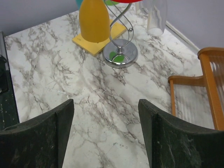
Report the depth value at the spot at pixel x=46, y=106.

Approximately 48.0 cm.

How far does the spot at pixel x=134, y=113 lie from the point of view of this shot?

Approximately 45.0 cm.

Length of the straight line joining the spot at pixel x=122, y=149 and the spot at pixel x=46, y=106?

Approximately 29.3 cm.

